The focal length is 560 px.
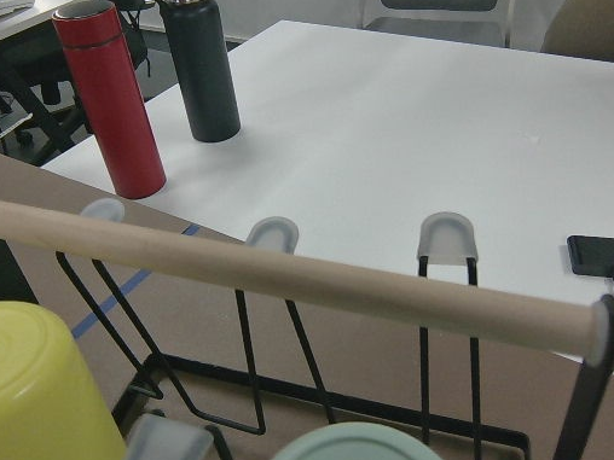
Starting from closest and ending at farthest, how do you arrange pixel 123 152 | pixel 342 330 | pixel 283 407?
pixel 283 407, pixel 342 330, pixel 123 152

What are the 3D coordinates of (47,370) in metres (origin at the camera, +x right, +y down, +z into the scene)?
(-0.079, 0.043, 0.173)

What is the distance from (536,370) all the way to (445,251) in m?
0.183

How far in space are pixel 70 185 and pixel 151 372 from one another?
0.847 ft

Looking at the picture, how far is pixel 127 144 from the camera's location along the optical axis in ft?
2.116

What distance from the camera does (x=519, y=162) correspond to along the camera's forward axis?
682mm

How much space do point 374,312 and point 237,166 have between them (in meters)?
0.591

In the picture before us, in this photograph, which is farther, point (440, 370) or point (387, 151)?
point (387, 151)

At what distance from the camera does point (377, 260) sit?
1.878ft

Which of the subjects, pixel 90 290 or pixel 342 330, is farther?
pixel 90 290

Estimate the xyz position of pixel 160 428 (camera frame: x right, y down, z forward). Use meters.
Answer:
(-0.041, 0.055, 0.158)

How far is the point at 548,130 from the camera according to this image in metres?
0.732

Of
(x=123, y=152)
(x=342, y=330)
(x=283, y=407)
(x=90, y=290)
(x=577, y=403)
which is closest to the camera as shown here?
(x=577, y=403)

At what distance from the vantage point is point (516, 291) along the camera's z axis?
1.718ft

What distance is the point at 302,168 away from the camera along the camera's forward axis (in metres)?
0.714

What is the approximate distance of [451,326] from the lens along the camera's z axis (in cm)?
15.6

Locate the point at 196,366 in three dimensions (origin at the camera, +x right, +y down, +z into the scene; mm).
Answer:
(-69, 85, 354)

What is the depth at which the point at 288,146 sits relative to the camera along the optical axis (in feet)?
2.490

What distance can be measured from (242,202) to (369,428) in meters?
0.535

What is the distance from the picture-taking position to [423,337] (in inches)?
8.77

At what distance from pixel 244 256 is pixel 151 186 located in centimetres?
54.8

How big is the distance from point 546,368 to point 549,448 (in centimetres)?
5.2

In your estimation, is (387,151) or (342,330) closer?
(342,330)
